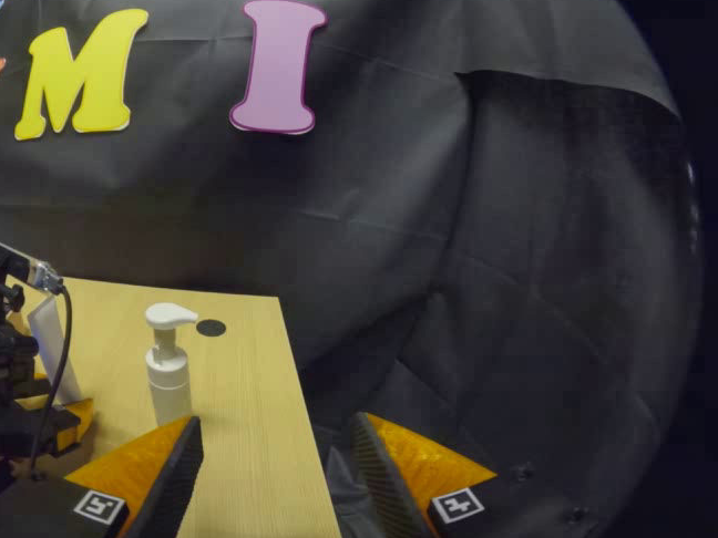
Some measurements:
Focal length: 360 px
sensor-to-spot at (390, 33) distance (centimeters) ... 60.8
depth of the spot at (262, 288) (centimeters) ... 76.0
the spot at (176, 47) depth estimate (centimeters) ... 47.4
